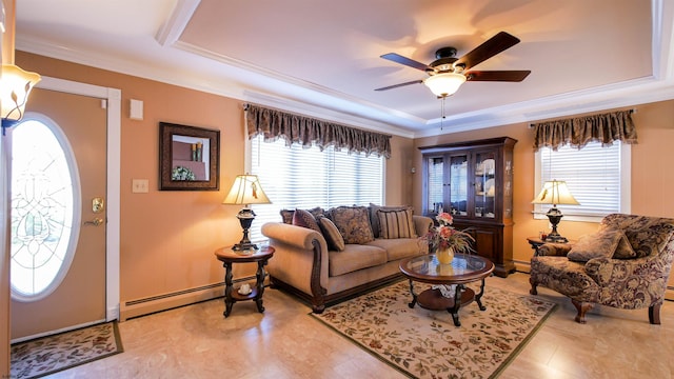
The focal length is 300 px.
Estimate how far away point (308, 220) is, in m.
3.408
